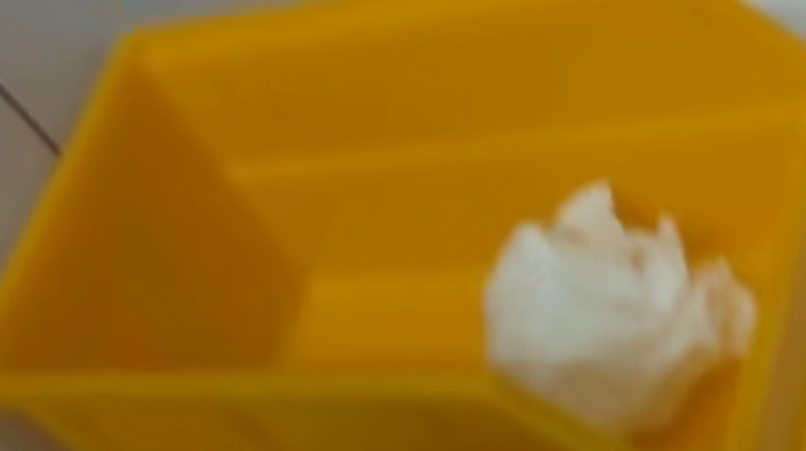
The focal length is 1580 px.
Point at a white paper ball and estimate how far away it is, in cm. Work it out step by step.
Position in the image: (619, 319)
Edges: (504, 245), (708, 372)
Apparent span = √((708 - 504)² + (372 - 245)²) = 240 px
True span ≈ 6.7 cm
Distance from the camera = focal length × true span / apparent span = 1580 × 6.7 / 240 = 44.1 cm
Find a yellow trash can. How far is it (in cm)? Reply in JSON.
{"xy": [142, 261], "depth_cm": 50.9}
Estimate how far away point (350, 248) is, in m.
0.549
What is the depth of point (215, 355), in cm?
53.4
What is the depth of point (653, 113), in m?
0.446
